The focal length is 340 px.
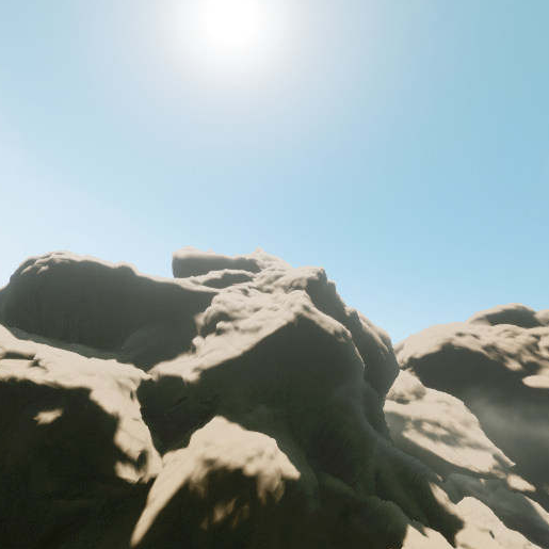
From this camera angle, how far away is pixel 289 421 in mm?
35492

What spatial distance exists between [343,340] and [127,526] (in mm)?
29439

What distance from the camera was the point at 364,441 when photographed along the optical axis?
123 ft

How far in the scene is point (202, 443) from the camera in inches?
1045

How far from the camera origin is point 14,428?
25.0 m

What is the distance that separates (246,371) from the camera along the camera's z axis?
3704cm

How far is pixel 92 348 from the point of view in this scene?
42.6 m

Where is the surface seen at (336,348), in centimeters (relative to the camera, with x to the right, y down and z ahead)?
(785, 956, 4245)

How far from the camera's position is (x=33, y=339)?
118 feet

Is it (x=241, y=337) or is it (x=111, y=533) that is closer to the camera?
(x=111, y=533)

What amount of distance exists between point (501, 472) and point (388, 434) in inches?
1262

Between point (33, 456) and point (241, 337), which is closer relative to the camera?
point (33, 456)

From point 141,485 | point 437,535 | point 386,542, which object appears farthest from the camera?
point 437,535

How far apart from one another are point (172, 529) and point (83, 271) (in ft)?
117

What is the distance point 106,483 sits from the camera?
23.3 m

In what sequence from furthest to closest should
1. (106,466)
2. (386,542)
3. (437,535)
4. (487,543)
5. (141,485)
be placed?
(487,543)
(437,535)
(386,542)
(141,485)
(106,466)

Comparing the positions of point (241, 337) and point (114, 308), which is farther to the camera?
point (114, 308)

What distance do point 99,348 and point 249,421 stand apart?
80.1 ft

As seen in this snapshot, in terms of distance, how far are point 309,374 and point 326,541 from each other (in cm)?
1562

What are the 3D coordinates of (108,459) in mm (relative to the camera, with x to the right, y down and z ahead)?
(-11043, 12509, 22558)

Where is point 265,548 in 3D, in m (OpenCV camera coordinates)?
(-0.56, 18.85, 22.57)

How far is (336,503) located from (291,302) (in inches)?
924

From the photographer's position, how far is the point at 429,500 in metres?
41.7
